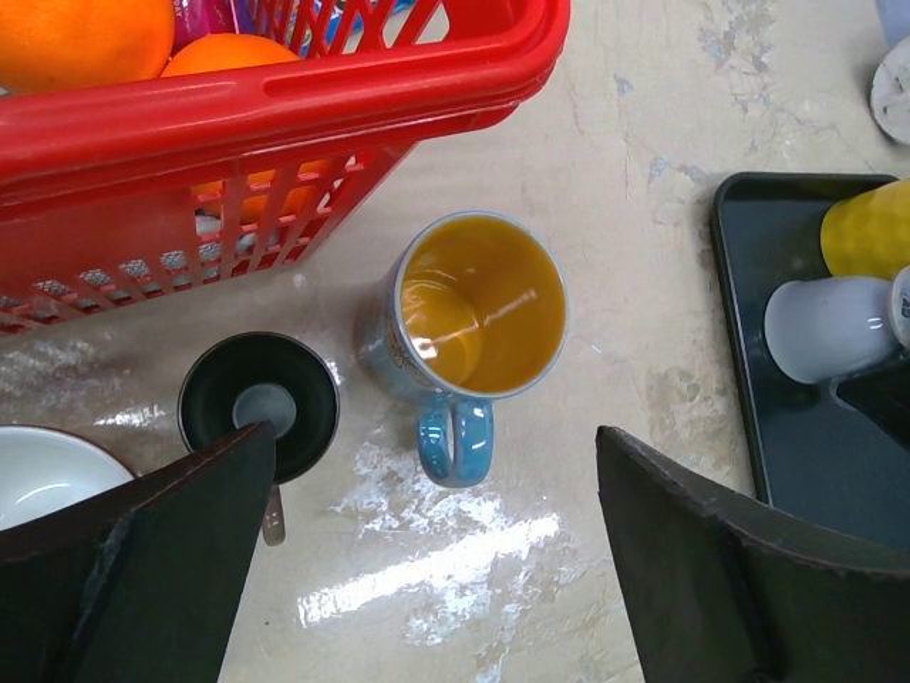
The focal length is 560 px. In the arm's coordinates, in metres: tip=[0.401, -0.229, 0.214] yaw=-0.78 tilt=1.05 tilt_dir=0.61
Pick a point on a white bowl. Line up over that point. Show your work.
White bowl: at (51, 470)
Going straight down, the gripper lands at: (346, 443)
Error right in the image ≈ -0.141 m
Error up in the image ≈ -0.014 m
Image right, in the arm's axes = (cos(yaw), sin(yaw)) = (cos(-0.78), sin(-0.78)) = (0.711, -0.703)
Image up, in the arm's axes = (-sin(yaw), cos(yaw)) = (0.703, 0.711)
Move = error right · image right + error up · image up = -0.141 · (0.711, -0.703) + (-0.014) · (0.703, 0.711) = (-0.110, 0.089) m
Goal = tip + move = (0.401, -0.229) + (-0.110, 0.089) = (0.291, -0.140) m
Distance to move = √((-0.110)² + 0.089²) = 0.141 m
Already lined up (within 0.02 m)? 0.141 ≥ 0.02, so no
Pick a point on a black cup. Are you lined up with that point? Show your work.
Black cup: at (258, 376)
Going straight down, the gripper lands at: (346, 443)
Error right in the image ≈ -0.051 m
Error up in the image ≈ 0.035 m
Image right, in the arm's axes = (cos(yaw), sin(yaw)) = (cos(-0.78), sin(-0.78)) = (0.711, -0.703)
Image up, in the arm's axes = (-sin(yaw), cos(yaw)) = (0.703, 0.711)
Move = error right · image right + error up · image up = -0.051 · (0.711, -0.703) + 0.035 · (0.703, 0.711) = (-0.012, 0.061) m
Goal = tip + move = (0.401, -0.229) + (-0.012, 0.061) = (0.389, -0.168) m
Distance to move = √((-0.012)² + 0.061²) = 0.062 m
Lined up (within 0.02 m)? 0.062 ≥ 0.02, so no
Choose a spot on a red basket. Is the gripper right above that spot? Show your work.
Red basket: at (103, 164)
Going straight down, the gripper lands at: (346, 443)
Error right in the image ≈ -0.070 m
Error up in the image ≈ 0.044 m
Image right, in the arm's axes = (cos(yaw), sin(yaw)) = (cos(-0.78), sin(-0.78)) = (0.711, -0.703)
Image up, in the arm's axes = (-sin(yaw), cos(yaw)) = (0.703, 0.711)
Move = error right · image right + error up · image up = -0.070 · (0.711, -0.703) + 0.044 · (0.703, 0.711) = (-0.019, 0.080) m
Goal = tip + move = (0.401, -0.229) + (-0.019, 0.080) = (0.382, -0.149) m
Distance to move = √((-0.019)² + 0.080²) = 0.082 m
Lined up (within 0.02 m)? 0.082 ≥ 0.02, so no
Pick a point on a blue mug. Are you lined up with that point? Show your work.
Blue mug: at (462, 326)
Going straight down, the gripper lands at: (346, 443)
Error right in the image ≈ 0.069 m
Error up in the image ≈ 0.074 m
Image right, in the arm's axes = (cos(yaw), sin(yaw)) = (cos(-0.78), sin(-0.78)) = (0.711, -0.703)
Image up, in the arm's axes = (-sin(yaw), cos(yaw)) = (0.703, 0.711)
Move = error right · image right + error up · image up = 0.069 · (0.711, -0.703) + 0.074 · (0.703, 0.711) = (0.101, 0.004) m
Goal = tip + move = (0.401, -0.229) + (0.101, 0.004) = (0.502, -0.225) m
Distance to move = √(0.101² + 0.004²) = 0.101 m
Lined up (within 0.02 m)? 0.101 ≥ 0.02, so no
